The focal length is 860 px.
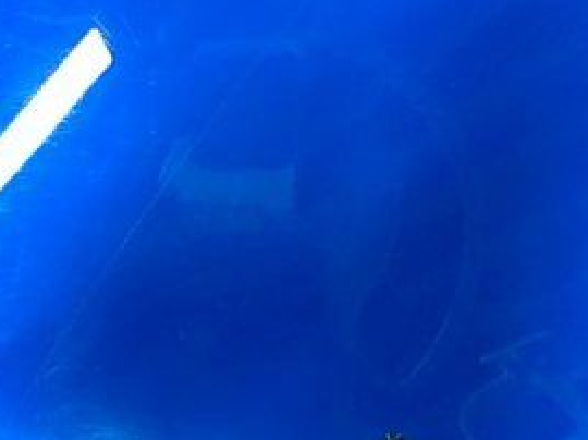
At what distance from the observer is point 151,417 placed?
176 mm

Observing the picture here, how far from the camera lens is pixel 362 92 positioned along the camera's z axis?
16.8cm

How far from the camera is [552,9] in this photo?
16.7cm

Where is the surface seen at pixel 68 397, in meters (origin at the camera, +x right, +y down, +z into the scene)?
(-0.048, 0.038, 0.175)

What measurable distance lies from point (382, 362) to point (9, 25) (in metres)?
0.099

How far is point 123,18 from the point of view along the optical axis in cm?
16.5

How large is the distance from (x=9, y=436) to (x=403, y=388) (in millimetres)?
85

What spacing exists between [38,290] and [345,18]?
0.262 feet

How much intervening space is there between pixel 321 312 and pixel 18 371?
2.57 inches

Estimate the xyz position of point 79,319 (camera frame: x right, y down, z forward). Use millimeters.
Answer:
(-45, 20, 173)

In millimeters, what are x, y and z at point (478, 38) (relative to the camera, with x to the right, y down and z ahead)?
(32, -32, 167)

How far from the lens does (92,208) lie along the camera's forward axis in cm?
17.0

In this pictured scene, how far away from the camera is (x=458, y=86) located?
16.8cm

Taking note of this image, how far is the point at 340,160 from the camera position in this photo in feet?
0.557

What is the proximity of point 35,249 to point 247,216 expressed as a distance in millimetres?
44

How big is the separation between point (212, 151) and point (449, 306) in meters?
0.056

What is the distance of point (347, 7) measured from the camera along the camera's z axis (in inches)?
6.53

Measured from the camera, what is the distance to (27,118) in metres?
0.168
